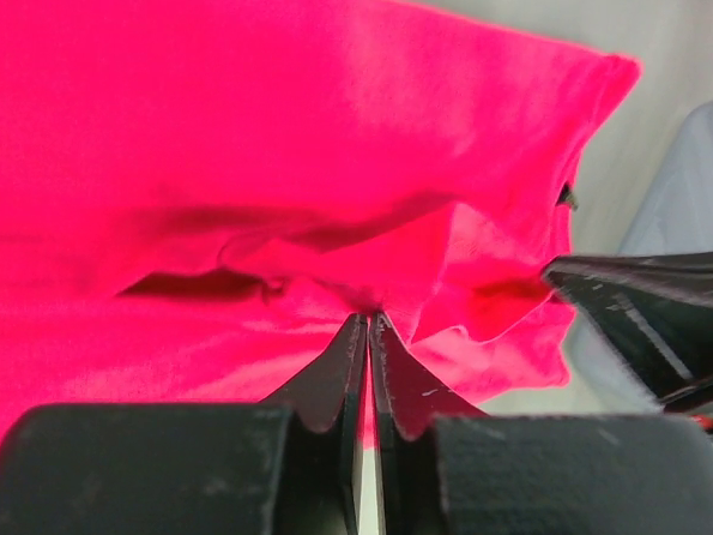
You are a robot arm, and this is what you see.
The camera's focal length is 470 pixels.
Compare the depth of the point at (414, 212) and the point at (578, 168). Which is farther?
the point at (578, 168)
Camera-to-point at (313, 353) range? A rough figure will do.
20cm
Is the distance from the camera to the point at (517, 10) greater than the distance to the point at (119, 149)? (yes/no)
yes
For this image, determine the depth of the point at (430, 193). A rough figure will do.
22cm
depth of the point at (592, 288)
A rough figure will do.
22cm
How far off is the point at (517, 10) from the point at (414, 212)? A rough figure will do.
12cm
